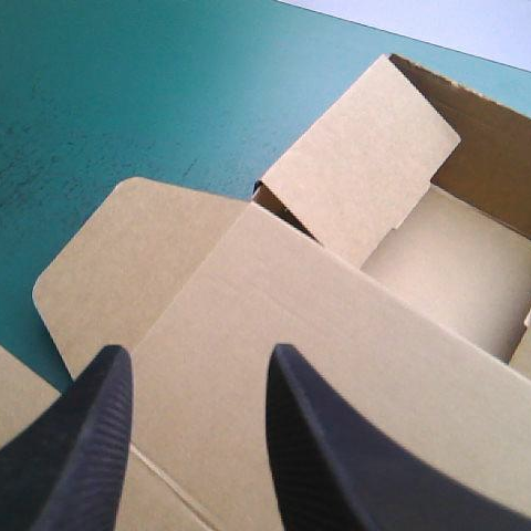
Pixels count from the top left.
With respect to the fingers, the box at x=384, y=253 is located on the right.
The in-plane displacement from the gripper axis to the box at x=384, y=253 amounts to 16.7 cm right and 10.8 cm down.
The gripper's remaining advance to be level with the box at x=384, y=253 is 34.2 cm.
